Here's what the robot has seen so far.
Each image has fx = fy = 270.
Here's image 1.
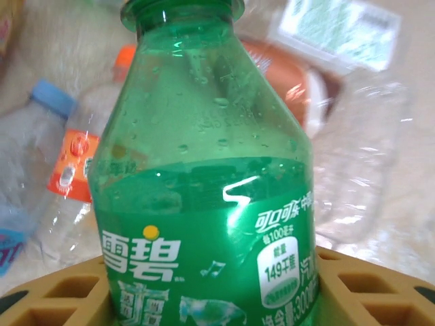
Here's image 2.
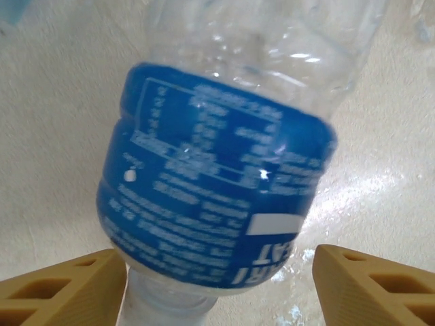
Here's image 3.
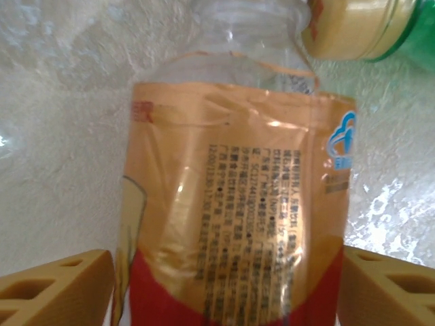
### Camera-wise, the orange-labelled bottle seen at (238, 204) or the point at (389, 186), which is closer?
the orange-labelled bottle seen at (238, 204)

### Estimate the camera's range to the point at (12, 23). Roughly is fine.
10cm

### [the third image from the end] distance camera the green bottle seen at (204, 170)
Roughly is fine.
5cm

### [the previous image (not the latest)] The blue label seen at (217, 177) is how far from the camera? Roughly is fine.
6cm

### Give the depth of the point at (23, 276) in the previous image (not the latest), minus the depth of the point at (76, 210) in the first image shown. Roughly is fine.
-14cm

